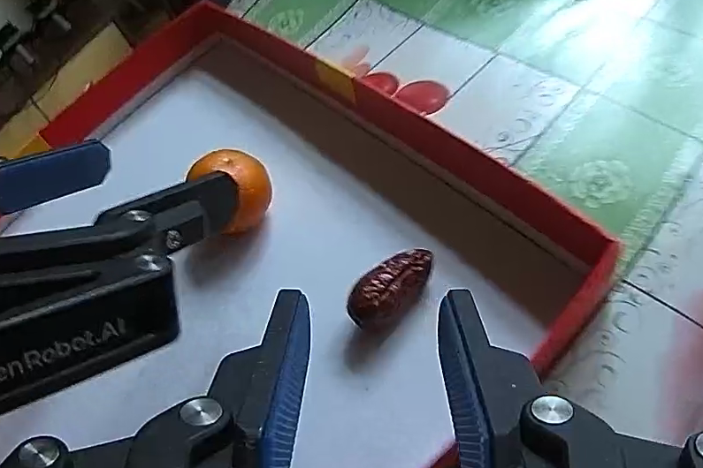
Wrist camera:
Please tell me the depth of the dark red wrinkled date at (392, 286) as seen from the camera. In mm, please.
About 167 millimetres from the camera.
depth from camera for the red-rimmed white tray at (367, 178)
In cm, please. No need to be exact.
Close to 22 centimetres.
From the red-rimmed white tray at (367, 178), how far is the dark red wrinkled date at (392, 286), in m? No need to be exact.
Around 0.06 metres.
